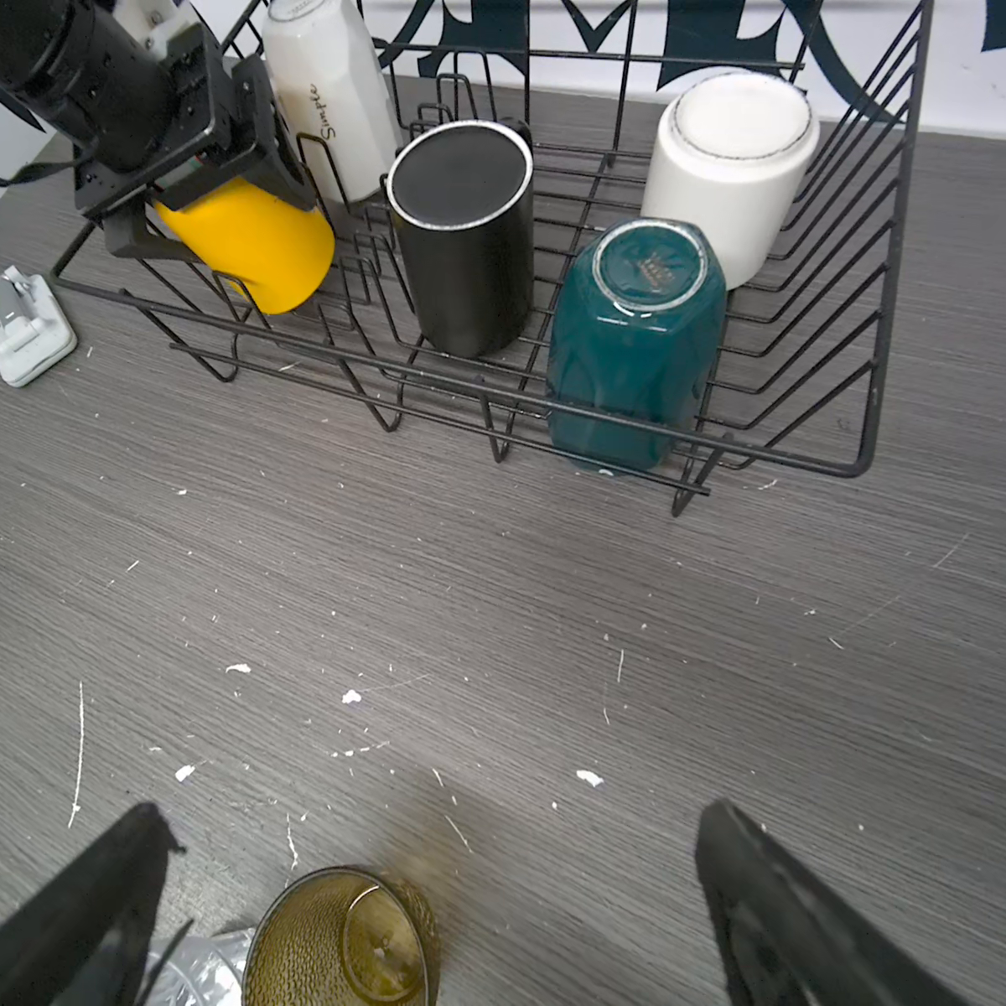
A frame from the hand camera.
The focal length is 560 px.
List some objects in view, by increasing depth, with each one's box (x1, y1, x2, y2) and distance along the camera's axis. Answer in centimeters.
1. teal glass cup: [547, 219, 726, 470]; 23.5 cm
2. gold mesh cup: [243, 866, 439, 1006]; 28.0 cm
3. white cup: [641, 70, 820, 290]; 30.0 cm
4. black cup: [386, 120, 534, 358]; 30.0 cm
5. white bottle: [263, 0, 400, 207]; 39.4 cm

